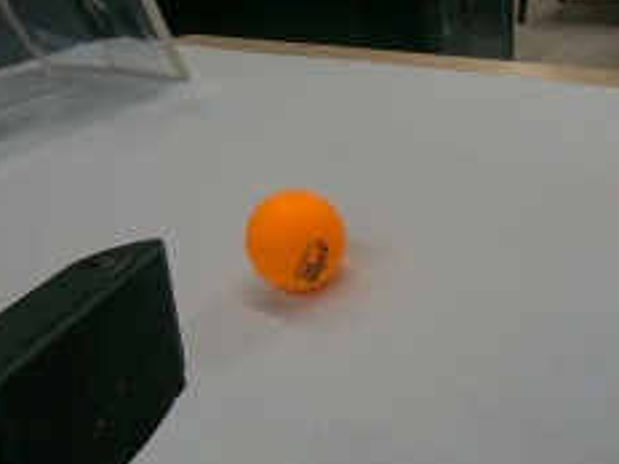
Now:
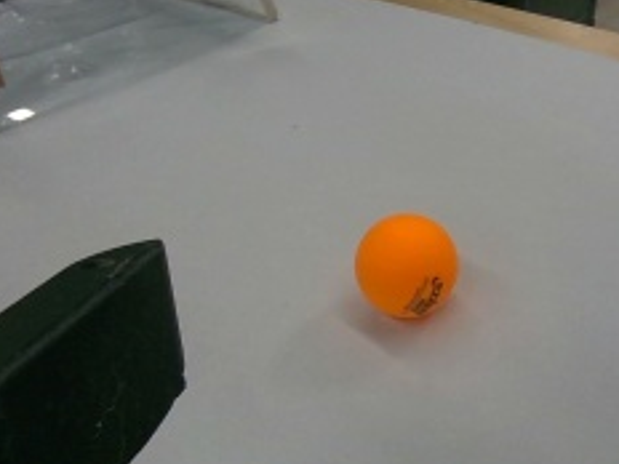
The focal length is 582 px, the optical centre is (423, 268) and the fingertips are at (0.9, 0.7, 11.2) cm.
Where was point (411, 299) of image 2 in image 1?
[299, 264]
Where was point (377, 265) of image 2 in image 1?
[265, 237]
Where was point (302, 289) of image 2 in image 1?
[202, 282]
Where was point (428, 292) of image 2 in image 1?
[314, 255]
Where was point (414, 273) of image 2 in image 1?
[300, 239]
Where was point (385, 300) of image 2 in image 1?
[275, 269]
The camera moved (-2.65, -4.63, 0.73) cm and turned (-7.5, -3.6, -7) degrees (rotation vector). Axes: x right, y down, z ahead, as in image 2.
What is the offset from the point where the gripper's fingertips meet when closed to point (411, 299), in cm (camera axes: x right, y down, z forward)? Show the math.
Same point in image 1: (299, 264)
Lens distortion: small
With the camera's turn undone = (299, 264) rotated by (7.5, 3.6, 7) degrees = (342, 175)
Disparity in y = 175 − 299 = -124 px
Pixels from centre = 175 − 268 = -93 px
Depth = (focal length × move down − pixels from centre × move ahead) / disparity = (582 × (-4.63) − (-93) × 0.73) / (-124) = (-2694.66 − (-67.89)) / (-124) = -2626.77 / (-124) = 21.2 cm
Right of the camera = (x − centre x) × depth / focal length = (411 − 423) × 21.2 / 582 = -0.4 cm
Down from the camera = (y − centre y) × depth / focal length = (299 − 268) × 21.2 / 582 = 1.1 cm
From the fingertips = (right, down, depth) − fingertips = (-0.4, 1.1, 21.2) − (0.9, 0.7, 11.2) = (-1.3, 0.4, 10.0) cm
Between the fingers? no
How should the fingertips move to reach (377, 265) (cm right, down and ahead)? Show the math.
Same point in image 1: (265, 237)
Lens distortion: small
With the camera's turn undone = (265, 237) rotated by (7.5, 3.6, 7) degrees = (311, 144)
Disparity in y = 144 − 265 = -121 px
Pixels from centre = 144 − 268 = -124 px
Depth = (focal length × move down − pixels from centre × move ahead) / disparity = (582 × (-4.63) − (-124) × 0.73) / (-121) = (-2694.66 − (-90.52)) / (-121) = -2604.14 / (-121) = 21.5 cm
Right of the camera = (x − centre x) × depth / focal length = (377 − 423) × 21.5 / 582 = -1.7 cm
Down from the camera = (y − centre y) × depth / focal length = (265 − 268) × 21.5 / 582 = -0.1 cm
From the fingertips = (right, down, depth) − fingertips = (-1.7, -0.1, 21.5) − (0.9, 0.7, 11.2) = (-2.6, -0.8, 10.3) cm
Between the fingers? no
